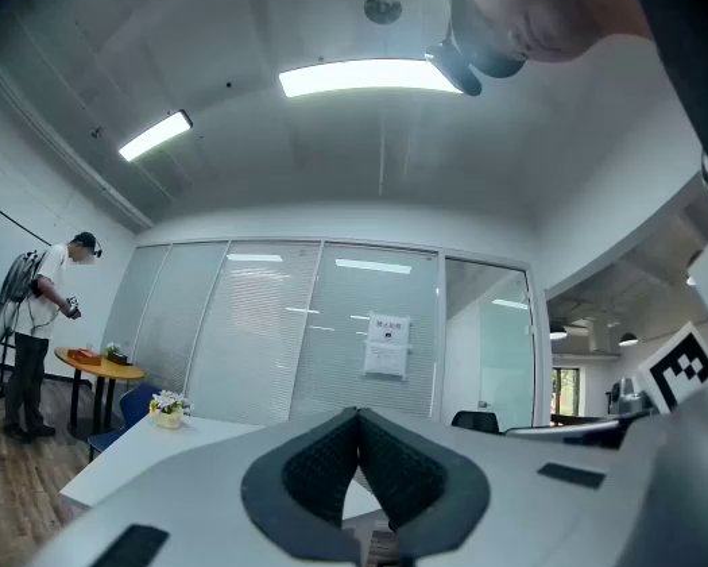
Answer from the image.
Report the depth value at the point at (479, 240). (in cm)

185.8 centimetres.

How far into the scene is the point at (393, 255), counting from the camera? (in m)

1.859 metres.

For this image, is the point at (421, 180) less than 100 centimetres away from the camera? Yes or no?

No.

